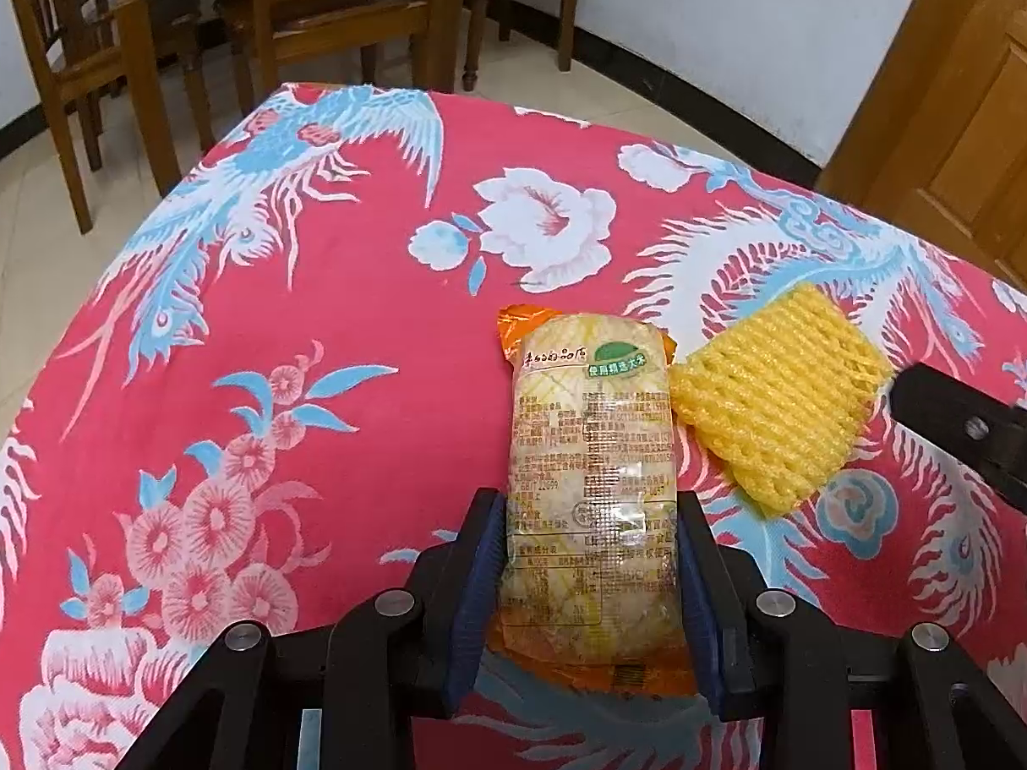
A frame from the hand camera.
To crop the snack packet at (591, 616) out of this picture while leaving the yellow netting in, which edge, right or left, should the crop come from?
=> Left
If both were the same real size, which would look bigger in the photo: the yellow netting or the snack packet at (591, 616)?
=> The snack packet
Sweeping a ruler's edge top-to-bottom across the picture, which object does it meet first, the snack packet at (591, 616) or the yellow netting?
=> The yellow netting
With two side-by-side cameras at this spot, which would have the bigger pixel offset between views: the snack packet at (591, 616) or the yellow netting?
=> The snack packet
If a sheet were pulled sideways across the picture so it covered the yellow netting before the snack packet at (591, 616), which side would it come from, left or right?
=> Right
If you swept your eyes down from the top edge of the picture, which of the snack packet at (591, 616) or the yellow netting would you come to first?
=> The yellow netting
